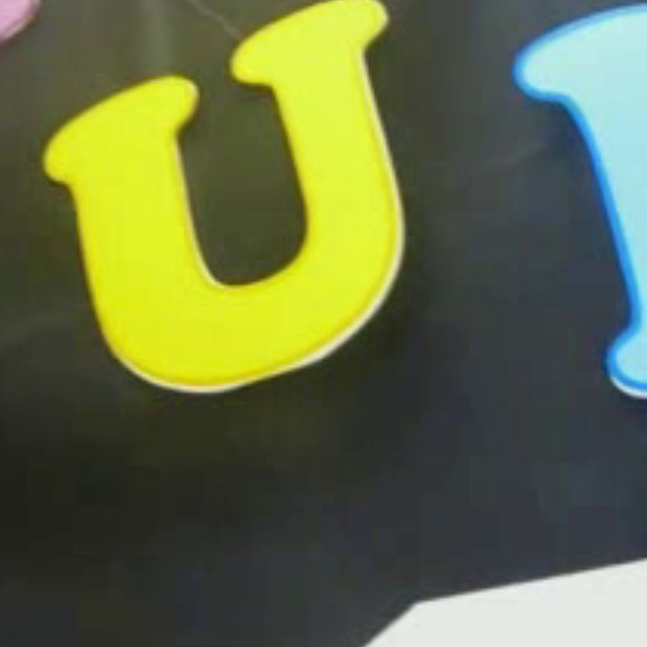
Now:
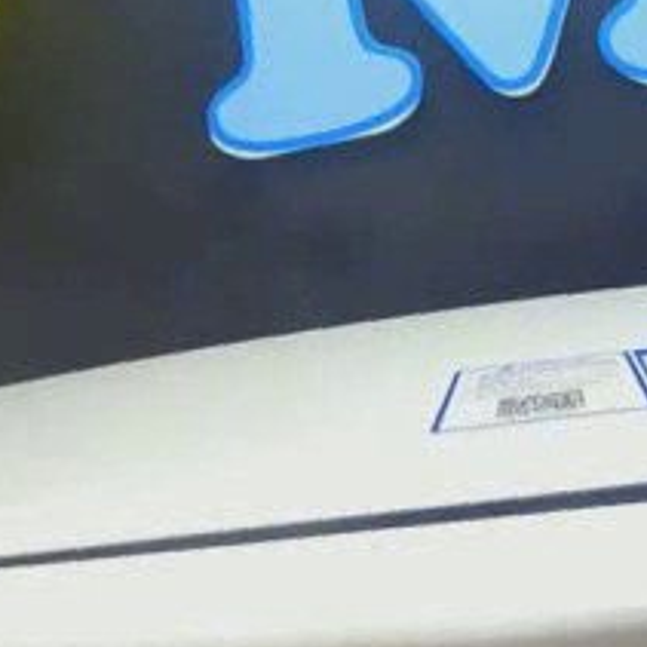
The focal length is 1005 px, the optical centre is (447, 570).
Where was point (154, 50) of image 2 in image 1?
[545, 296]
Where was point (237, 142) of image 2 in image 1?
[634, 384]
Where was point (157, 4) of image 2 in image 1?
[542, 255]
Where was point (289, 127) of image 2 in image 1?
out of view
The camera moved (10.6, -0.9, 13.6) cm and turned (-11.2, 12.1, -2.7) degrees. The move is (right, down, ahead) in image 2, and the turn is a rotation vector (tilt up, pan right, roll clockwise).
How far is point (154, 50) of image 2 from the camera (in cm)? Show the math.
Same point in image 1: (545, 296)
Lens distortion: too large to triangulate
Depth by eye ≈ 44.0 cm
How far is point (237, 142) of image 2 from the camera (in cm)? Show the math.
Same point in image 1: (634, 384)
Lens distortion: too large to triangulate
Depth by eye ≈ 45.6 cm
